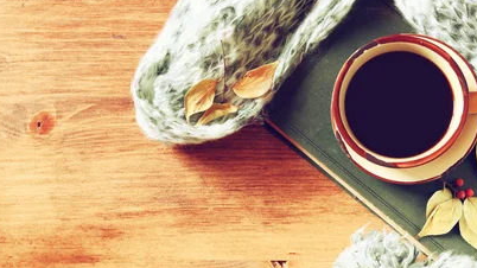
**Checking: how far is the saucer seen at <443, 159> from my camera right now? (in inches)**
Roughly 22.5 in.

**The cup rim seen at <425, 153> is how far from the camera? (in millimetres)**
It's 559 mm away.

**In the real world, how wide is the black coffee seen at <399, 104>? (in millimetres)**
The black coffee seen at <399, 104>: about 71 mm.

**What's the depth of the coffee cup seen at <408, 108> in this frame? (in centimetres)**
57.6 cm from the camera.

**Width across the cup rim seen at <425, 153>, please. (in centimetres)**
About 8.7 cm, judging by the image.

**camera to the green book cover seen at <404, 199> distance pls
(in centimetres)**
It's roughly 60.6 cm from the lens.

